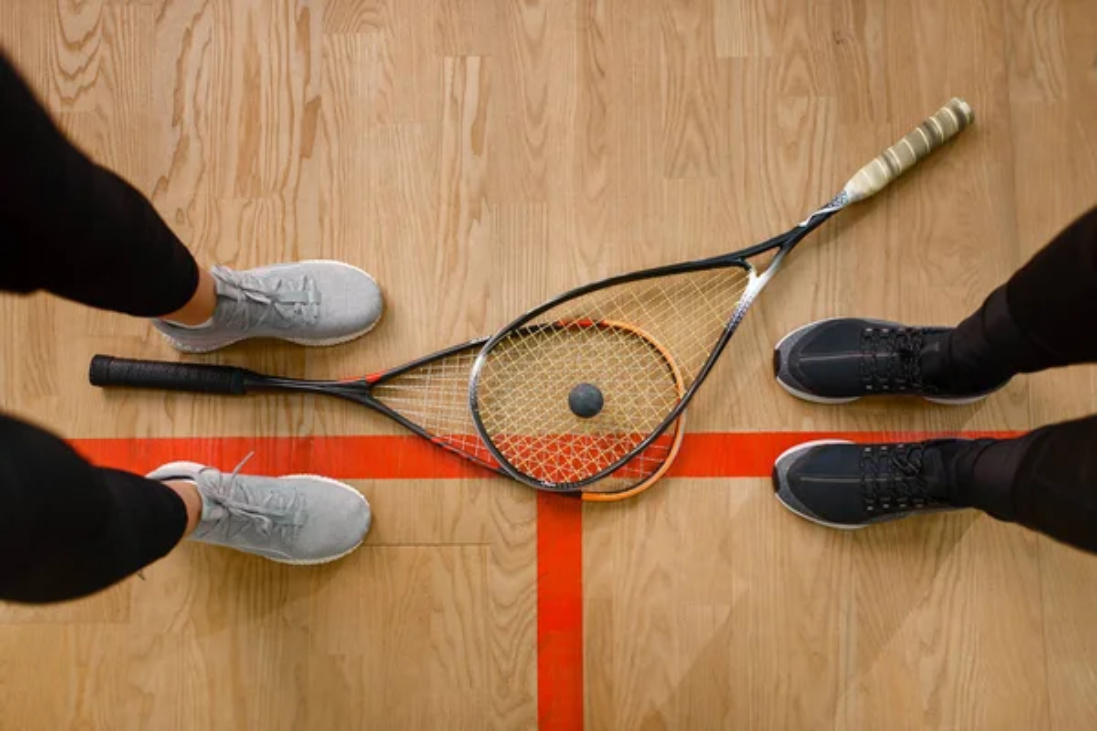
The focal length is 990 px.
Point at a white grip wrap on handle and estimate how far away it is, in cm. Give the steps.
Pixel: (909, 150)
Edges: (845, 200), (969, 106)
Apparent size = √((969 - 845)² + (200 - 106)²) = 156 px
Real size ≈ 17.6 cm
Distance from the camera = focal length × real size / apparent size = 990 × 17.6 / 156 = 111.7 cm
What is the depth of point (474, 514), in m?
1.14
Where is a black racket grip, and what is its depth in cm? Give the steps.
Pixel: (169, 375)
Edges: (88, 370), (253, 375)
Apparent size = √((253 - 88)² + (375 - 370)²) = 165 px
Real size ≈ 18.5 cm
Distance from the camera = focal length × real size / apparent size = 990 × 18.5 / 165 = 111.0 cm
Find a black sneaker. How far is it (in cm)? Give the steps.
Pixel: (863, 362)
Edges: (774, 357), (1002, 384)
Apparent size = √((1002 - 774)² + (384 - 357)²) = 230 px
Real size ≈ 25.6 cm
Distance from the camera = focal length × real size / apparent size = 990 × 25.6 / 230 = 110.2 cm
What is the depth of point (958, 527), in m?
1.12
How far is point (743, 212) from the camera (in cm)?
116.1
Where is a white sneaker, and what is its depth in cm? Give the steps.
Pixel: (284, 307)
Edges: (154, 326), (379, 293)
Apparent size = √((379 - 154)² + (326 - 293)²) = 227 px
Real size ≈ 25.6 cm
Distance from the camera = focal length × real size / apparent size = 990 × 25.6 / 227 = 111.6 cm
